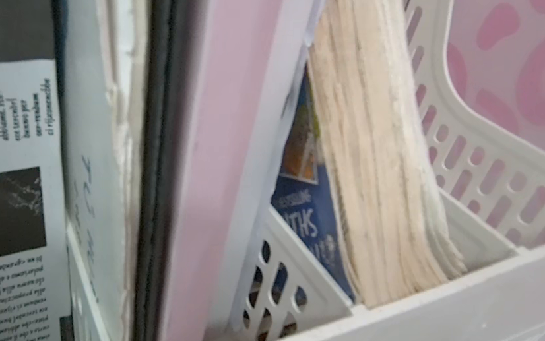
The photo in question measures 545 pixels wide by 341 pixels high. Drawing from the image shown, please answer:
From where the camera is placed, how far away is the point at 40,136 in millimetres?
117

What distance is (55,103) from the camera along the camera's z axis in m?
0.114

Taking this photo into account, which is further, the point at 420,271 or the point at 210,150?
the point at 420,271

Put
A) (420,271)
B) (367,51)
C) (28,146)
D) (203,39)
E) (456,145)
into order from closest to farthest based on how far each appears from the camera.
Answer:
(203,39) → (28,146) → (367,51) → (420,271) → (456,145)

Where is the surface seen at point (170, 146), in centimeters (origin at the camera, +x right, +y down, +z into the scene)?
(-2.5, -0.5, 10.5)

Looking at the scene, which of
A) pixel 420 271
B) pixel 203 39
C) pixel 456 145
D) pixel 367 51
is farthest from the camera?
pixel 456 145

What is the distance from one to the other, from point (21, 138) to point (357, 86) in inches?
5.08

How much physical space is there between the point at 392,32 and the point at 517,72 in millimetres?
287

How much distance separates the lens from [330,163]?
19.5 cm

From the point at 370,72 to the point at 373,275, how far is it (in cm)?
8.2

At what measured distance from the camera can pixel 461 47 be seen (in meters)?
0.487

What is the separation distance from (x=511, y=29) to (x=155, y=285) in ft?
1.339

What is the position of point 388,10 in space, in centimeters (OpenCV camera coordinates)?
(3.9, -5.5, 18.4)

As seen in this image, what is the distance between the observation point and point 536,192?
307 mm

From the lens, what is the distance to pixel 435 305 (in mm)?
175

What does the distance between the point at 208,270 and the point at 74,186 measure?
0.048m

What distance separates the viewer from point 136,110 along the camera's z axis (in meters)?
0.096

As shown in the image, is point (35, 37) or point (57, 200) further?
point (57, 200)

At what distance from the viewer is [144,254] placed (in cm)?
11.8

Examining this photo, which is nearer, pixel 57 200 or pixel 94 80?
pixel 94 80

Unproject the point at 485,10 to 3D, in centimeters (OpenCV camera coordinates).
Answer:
(17.5, -13.1, 46.2)

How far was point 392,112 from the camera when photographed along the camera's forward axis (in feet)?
0.649
